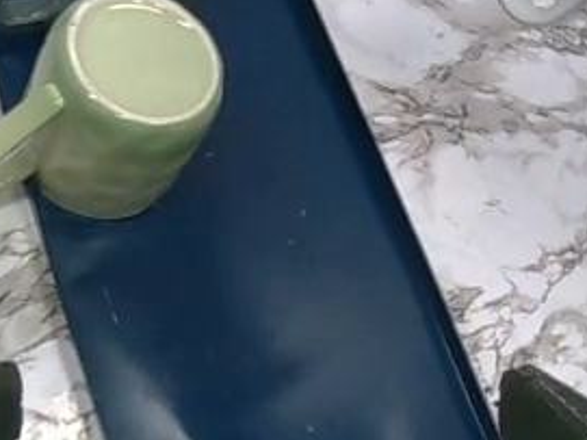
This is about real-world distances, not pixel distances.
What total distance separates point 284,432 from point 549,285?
228mm

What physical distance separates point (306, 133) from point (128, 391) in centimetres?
20.1

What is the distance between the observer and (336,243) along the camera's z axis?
50.2 cm

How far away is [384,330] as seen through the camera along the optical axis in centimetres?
49.0

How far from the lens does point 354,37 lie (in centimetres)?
58.0

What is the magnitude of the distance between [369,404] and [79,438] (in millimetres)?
160

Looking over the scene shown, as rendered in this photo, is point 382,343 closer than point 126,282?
No

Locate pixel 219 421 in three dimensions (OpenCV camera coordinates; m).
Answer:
(-0.037, 0.102, 0.424)

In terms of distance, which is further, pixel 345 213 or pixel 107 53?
pixel 345 213

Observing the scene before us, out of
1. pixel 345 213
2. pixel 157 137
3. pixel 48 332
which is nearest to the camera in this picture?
pixel 157 137

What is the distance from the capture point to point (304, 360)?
18.11 inches

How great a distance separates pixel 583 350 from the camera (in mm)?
556

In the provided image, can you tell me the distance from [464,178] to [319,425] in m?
0.211

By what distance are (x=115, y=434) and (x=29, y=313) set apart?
72 millimetres

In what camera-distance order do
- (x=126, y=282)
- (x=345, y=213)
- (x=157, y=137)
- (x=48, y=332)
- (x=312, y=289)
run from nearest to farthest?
1. (x=157, y=137)
2. (x=48, y=332)
3. (x=126, y=282)
4. (x=312, y=289)
5. (x=345, y=213)

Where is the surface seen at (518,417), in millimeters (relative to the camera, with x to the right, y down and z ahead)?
(37, 32, 136)

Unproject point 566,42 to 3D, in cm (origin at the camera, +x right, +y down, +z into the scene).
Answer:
(21.7, -14.0, 68.3)

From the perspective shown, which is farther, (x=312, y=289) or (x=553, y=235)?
(x=553, y=235)

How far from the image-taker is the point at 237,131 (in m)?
0.506

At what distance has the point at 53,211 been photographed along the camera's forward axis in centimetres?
43.4

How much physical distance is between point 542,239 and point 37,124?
35.5 centimetres

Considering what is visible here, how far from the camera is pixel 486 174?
0.583m

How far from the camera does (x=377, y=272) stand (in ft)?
1.662
